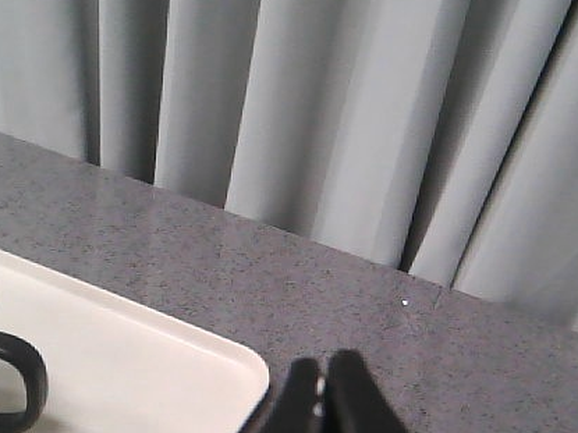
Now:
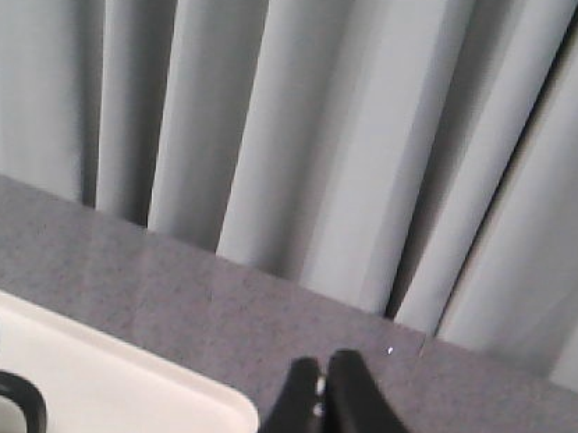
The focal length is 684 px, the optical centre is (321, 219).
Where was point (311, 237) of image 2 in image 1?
[321, 189]
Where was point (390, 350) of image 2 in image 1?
[405, 302]
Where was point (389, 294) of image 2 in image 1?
[403, 246]
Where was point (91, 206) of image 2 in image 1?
[95, 164]
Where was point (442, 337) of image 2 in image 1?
[459, 288]
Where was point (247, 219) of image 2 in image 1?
[254, 172]
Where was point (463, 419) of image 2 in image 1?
[481, 370]
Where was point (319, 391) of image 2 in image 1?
on the gripper
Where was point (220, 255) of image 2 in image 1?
[229, 210]
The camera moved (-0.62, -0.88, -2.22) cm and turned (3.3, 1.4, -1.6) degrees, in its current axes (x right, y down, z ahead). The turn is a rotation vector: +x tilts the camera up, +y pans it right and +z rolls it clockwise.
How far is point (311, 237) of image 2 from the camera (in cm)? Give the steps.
Same point in image 1: (321, 189)
Lens distortion: small
With the camera's turn undone = (321, 189) rotated by (-3.3, -1.4, 1.6) degrees = (305, 228)
Parallax in y = 228 - 237 = -9 px, too small to triangulate
Depth ~ 69.5 cm
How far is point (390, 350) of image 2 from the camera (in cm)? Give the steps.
Same point in image 1: (405, 302)
Lens distortion: small
With the camera's turn undone = (405, 302) rotated by (-3.3, -1.4, 1.6) degrees = (386, 344)
Parallax in y = 344 - 350 = -6 px, too small to triangulate
Depth ~ 61.8 cm
